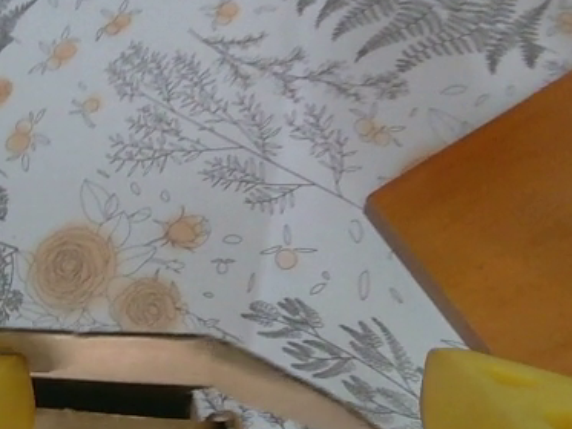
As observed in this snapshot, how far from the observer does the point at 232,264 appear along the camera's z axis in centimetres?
26.9

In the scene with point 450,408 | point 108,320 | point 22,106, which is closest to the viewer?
point 450,408

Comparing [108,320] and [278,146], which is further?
[278,146]

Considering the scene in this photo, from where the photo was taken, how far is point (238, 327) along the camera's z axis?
259 mm

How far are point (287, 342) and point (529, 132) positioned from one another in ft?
0.458

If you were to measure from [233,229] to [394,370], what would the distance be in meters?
0.090

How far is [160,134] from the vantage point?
11.66 inches

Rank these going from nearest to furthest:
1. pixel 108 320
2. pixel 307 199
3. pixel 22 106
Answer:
pixel 108 320 → pixel 307 199 → pixel 22 106

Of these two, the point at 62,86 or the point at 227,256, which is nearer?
the point at 227,256

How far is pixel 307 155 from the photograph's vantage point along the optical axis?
0.290 meters

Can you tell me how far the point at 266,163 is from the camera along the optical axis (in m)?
0.289

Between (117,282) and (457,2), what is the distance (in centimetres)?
23.0

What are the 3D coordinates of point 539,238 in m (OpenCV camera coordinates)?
(0.101, 0.009, 0.253)

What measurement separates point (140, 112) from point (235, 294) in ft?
0.357

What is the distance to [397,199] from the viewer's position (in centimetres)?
26.1

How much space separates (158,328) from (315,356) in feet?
0.220

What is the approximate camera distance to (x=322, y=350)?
0.836 ft

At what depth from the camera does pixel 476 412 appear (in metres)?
0.081

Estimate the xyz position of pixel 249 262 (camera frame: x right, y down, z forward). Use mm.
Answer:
(-17, 21, 269)

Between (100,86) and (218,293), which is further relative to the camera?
(100,86)

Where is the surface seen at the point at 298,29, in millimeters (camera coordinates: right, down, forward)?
(7, -100, 320)

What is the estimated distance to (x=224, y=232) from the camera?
0.903 feet

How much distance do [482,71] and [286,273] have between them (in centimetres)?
14.4
